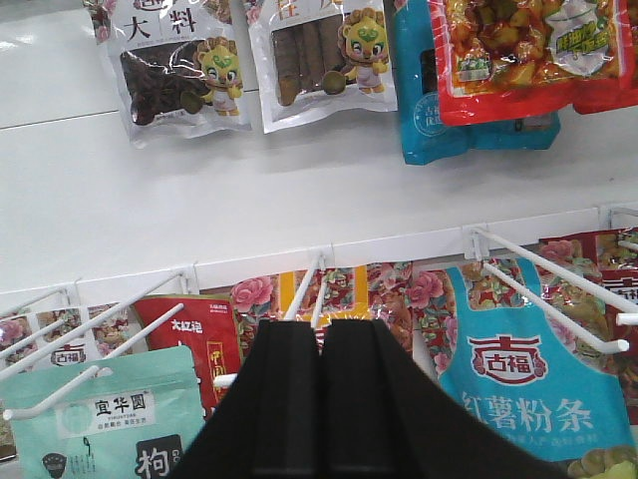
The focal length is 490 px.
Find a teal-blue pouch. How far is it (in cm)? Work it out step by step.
Position in the image: (130, 421)
Edge pixels: (15, 438), (200, 407)
Size in pixels = sqrt((200 - 15)^2 + (438 - 407)^2) = 188 px
Actual size ≈ 13.4 cm
Distance from the camera = focal length * actual size / size in pixels = 490 * 13.4 / 188 = 34.9 cm
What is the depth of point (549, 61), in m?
0.342
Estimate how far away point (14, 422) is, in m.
0.354
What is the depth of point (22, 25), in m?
0.535
